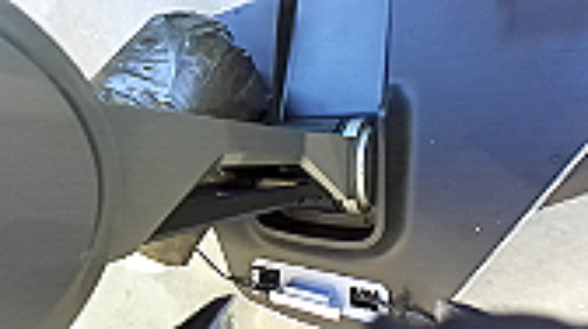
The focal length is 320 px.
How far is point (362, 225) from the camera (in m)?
0.420
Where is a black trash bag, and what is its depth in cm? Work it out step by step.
Position in the image: (180, 71)
Edges: (116, 55), (255, 71)
Span in the image = √((255 - 116)² + (71 - 55)²) = 140 px
Real span ≈ 16.6 cm
Distance from the camera = focal length × real span / span in the image = 320 × 16.6 / 140 = 37.9 cm
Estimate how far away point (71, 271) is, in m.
0.126
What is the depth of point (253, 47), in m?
0.560
